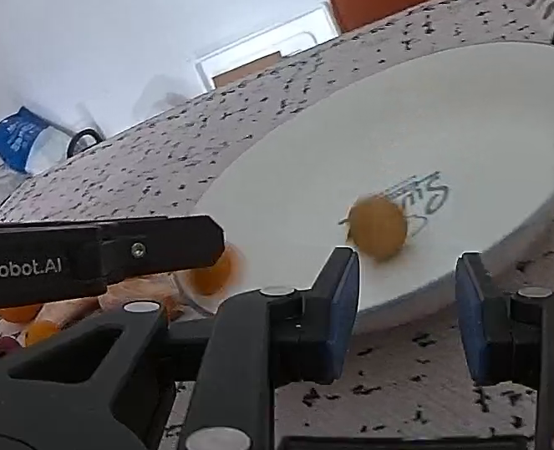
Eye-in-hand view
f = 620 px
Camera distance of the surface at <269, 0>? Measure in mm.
1788 mm.
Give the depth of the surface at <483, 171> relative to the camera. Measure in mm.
277 mm.
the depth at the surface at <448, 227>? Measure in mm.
261 mm.
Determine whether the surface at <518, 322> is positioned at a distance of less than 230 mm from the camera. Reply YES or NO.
YES.
